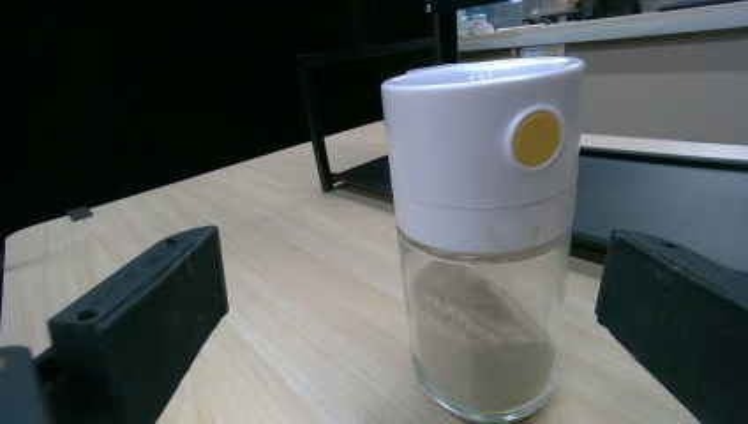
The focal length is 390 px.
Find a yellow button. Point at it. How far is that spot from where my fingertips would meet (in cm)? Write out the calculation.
Where the fingertips would meet: at (403, 234), depth ~ 11.2 cm
Yellow button: at (537, 143), depth ~ 10.2 cm
Ahead = object depth - fingertip depth = 10.2 - 11.2 = -1.0 cm
Right of the fingertips ~ 3.5 cm
Down from the fingertips ~ -2.5 cm
Distance = sqrt(ahead**2 + right**2 + down**2) = sqrt((-1.0)**2 + 3.5**2 + (-2.5)**2) = 4.4 cm
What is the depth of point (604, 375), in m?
0.163
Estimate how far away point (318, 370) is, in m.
0.188
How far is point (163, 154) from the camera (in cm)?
118.5
